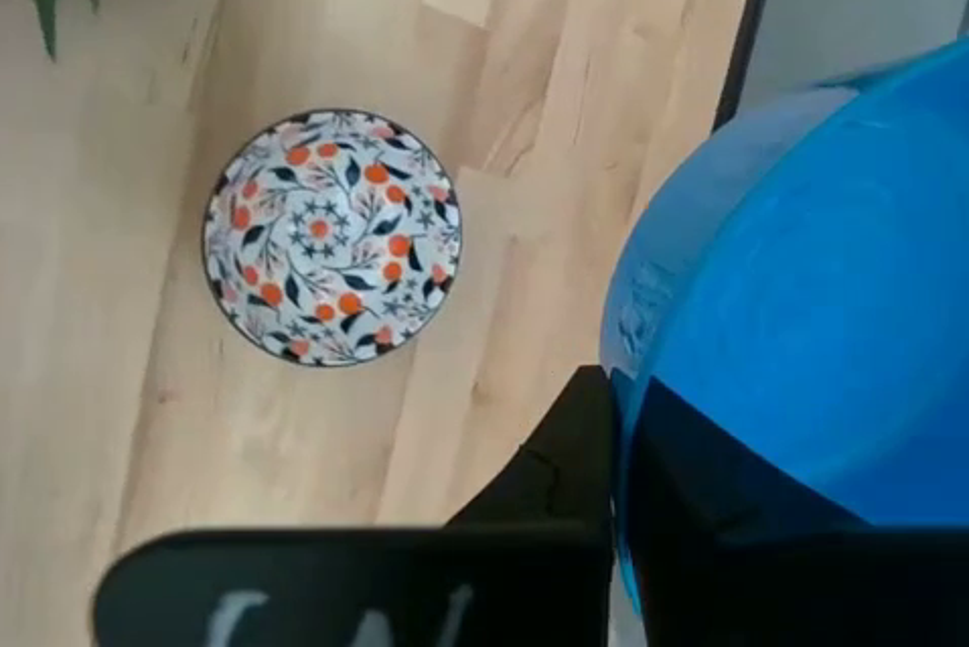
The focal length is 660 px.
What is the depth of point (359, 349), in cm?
32.7
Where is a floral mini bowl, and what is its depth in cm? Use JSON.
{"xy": [333, 218], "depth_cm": 34.8}
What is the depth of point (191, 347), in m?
0.331
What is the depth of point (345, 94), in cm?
34.7
